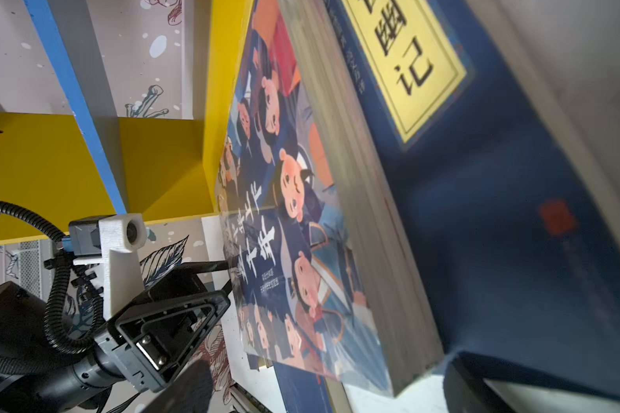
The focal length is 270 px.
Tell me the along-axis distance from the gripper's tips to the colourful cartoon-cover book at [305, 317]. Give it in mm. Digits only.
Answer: 36
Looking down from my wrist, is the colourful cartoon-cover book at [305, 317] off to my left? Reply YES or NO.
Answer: YES
